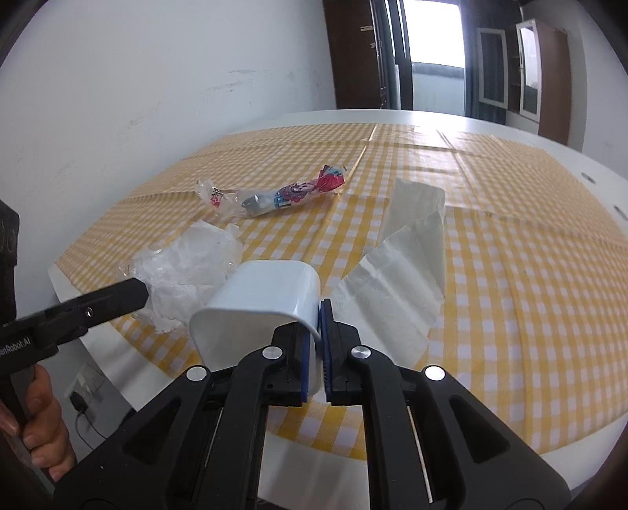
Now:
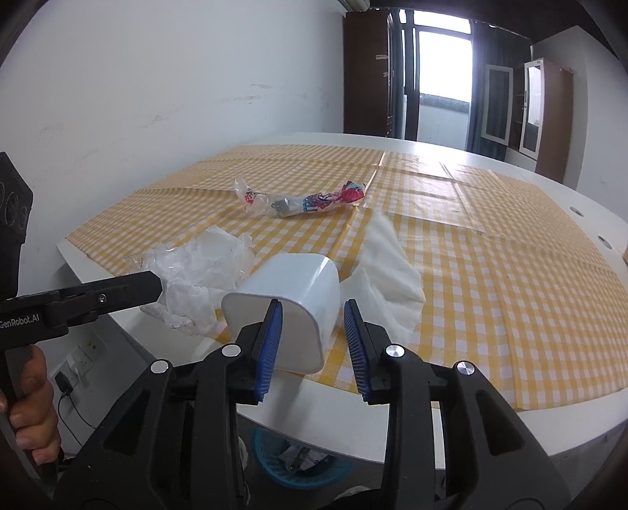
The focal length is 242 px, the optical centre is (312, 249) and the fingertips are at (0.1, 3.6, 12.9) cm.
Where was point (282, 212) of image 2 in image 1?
[252, 212]
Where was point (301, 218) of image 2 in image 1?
[274, 216]
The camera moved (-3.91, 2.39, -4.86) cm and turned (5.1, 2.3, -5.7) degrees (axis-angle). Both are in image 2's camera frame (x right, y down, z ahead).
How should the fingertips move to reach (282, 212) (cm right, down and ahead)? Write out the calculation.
In image 1: (252, 212)
Lens distortion: small
Corrected for the turn = (252, 212) rotated by (-5.1, -2.3, 5.7) degrees = (245, 227)
Parallax in x = 245 - 282 = -37 px
Pixels from centre = 245 - 312 = -67 px
Depth = (focal length × move right - pixels from centre × move ahead) / parallax = (242 × (-3.91) - (-67) × (-4.86)) / (-37) = (-946.22 - 325.62) / (-37) = -1271.84 / (-37) = 34.4 cm
Right of the camera = (x - centre x) × depth / focal length = (282 - 312) × 34.4 / 242 = -4.3 cm
Down from the camera = (y - centre y) × depth / focal length = (212 - 249) × 34.4 / 242 = -5.3 cm
From the fingertips = (right, down, depth) - fingertips = (-4.3, -5.3, 34.4) - (0.1, 3.6, 12.9) = (-4.4, -8.9, 21.5) cm
Would the fingertips close on that exact spot? no
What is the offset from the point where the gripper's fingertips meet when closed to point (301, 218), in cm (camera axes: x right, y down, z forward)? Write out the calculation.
In image 1: (274, 216)
Lens distortion: small
Corrected for the turn = (274, 216) rotated by (-5.1, -2.3, 5.7) degrees = (267, 233)
Parallax in x = 267 - 301 = -34 px
Pixels from centre = 267 - 312 = -45 px
Depth = (focal length × move right - pixels from centre × move ahead) / parallax = (242 × (-3.91) - (-45) × (-4.86)) / (-34) = (-946.22 - 218.7) / (-34) = -1164.92 / (-34) = 34.3 cm
Right of the camera = (x - centre x) × depth / focal length = (301 - 312) × 34.3 / 242 = -1.6 cm
Down from the camera = (y - centre y) × depth / focal length = (218 - 249) × 34.3 / 242 = -4.4 cm
From the fingertips = (right, down, depth) - fingertips = (-1.6, -4.4, 34.3) - (0.1, 3.6, 12.9) = (-1.7, -8.0, 21.4) cm
Would the fingertips close on that exact spot? no
